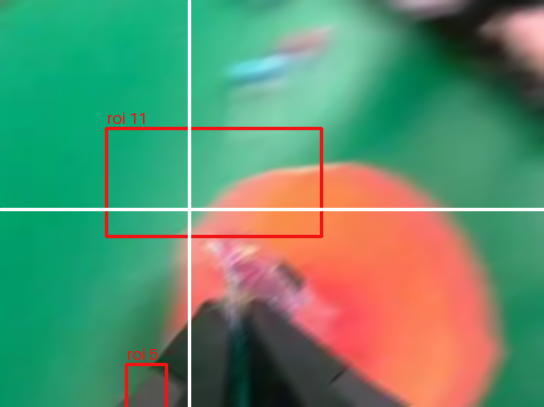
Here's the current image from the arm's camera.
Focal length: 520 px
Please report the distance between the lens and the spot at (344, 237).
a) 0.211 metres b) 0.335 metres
b
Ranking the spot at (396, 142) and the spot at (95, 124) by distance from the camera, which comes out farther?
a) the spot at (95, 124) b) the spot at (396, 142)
b
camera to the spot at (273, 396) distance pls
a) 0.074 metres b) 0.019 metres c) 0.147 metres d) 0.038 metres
a
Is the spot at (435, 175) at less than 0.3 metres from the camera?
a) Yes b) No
b
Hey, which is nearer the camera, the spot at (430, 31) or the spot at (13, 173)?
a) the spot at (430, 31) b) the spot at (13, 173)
b
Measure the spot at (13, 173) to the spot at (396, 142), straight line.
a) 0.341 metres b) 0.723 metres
a
